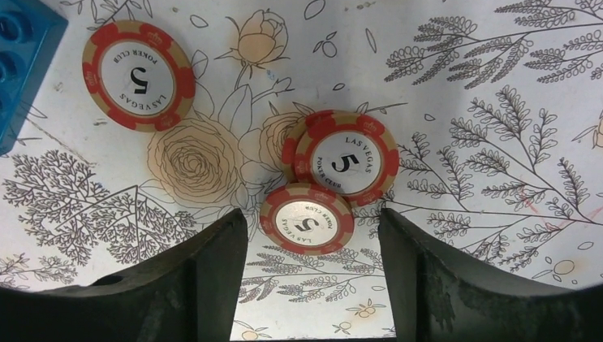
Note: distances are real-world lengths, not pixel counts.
What distance is there between the point at (317,326) and the point at (406,298)? No need to be exact. Answer: 4 in
Please tell me the depth of the point at (28,278) as seen from the camera. No need to be exact. Answer: 7 in
Depth comparison between the point at (406,298) and the point at (149,109): which is farther? Answer: the point at (149,109)
Estimate the extra distance from the camera to the point at (317,326) compared with the point at (247,54). No need to be exact. Answer: 2 in
Is the gap between the camera and the point at (282,8) smaller than 2 in? Write 1 for yes and 0 for no. Answer: 0
Depth of the point at (151,11) from the viewer? No need to be exact. Answer: 5 in
